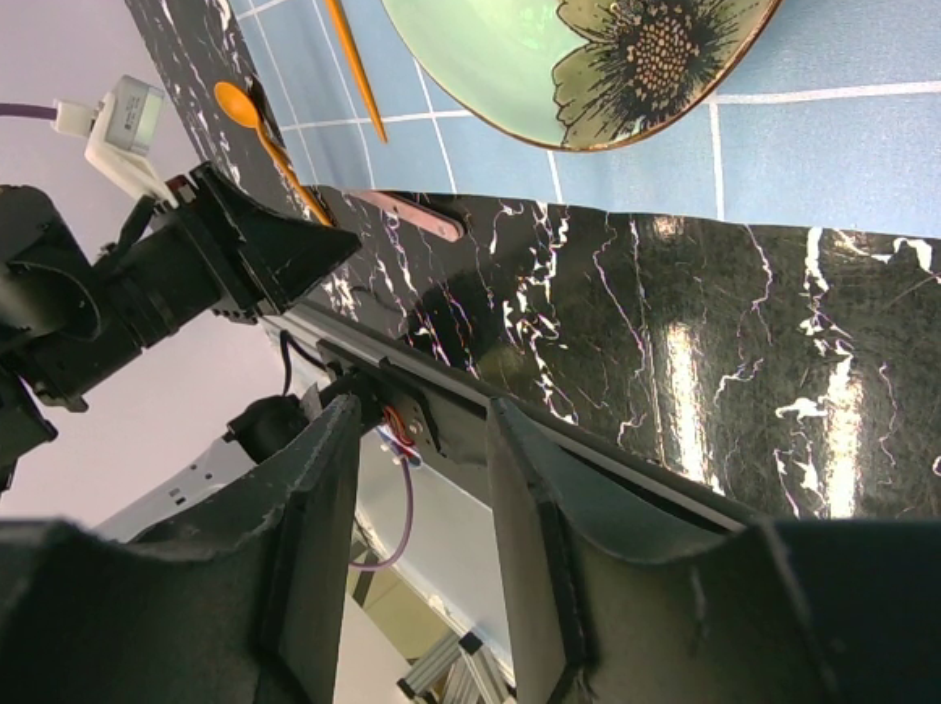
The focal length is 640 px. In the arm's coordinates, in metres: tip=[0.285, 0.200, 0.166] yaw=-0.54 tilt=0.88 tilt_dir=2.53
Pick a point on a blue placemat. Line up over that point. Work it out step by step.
Blue placemat: pixel (820, 136)
Going straight down, the gripper lands at: (768, 167)
Error right in the picture ≈ 0.011 m
Error up in the picture ≈ 0.017 m
Picture right, in the arm's axes = (cos(yaw), sin(yaw)) = (cos(-0.54), sin(-0.54)) = (0.858, -0.514)
Picture up, in the arm's axes = (-sin(yaw), cos(yaw)) = (0.514, 0.858)
Move = error right × picture right + error up × picture up = 0.011 × (0.858, -0.514) + 0.017 × (0.514, 0.858) = (0.018, 0.009) m
New position = tip + move = (0.285, 0.200) + (0.018, 0.009) = (0.303, 0.209) m
Distance to move = √(0.018² + 0.009²) = 0.02012 m
Lined up before moving (within 0.02 m)? 0.02012 ≥ 0.02, so no
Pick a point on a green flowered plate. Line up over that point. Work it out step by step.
Green flowered plate: pixel (579, 39)
Going straight down, the gripper lands at: (768, 167)
Error right in the picture ≈ -0.081 m
Error up in the picture ≈ 0.022 m
Picture right, in the arm's axes = (cos(yaw), sin(yaw)) = (cos(-0.54), sin(-0.54)) = (0.858, -0.514)
Picture up, in the arm's axes = (-sin(yaw), cos(yaw)) = (0.514, 0.858)
Move = error right × picture right + error up × picture up = -0.081 × (0.858, -0.514) + 0.022 × (0.514, 0.858) = (-0.058, 0.061) m
New position = tip + move = (0.285, 0.200) + (-0.058, 0.061) = (0.227, 0.261) m
Distance to move = √((-0.058)² + 0.061²) = 0.084 m
Lined up before moving (within 0.02 m)? 0.084 ≥ 0.02, so no
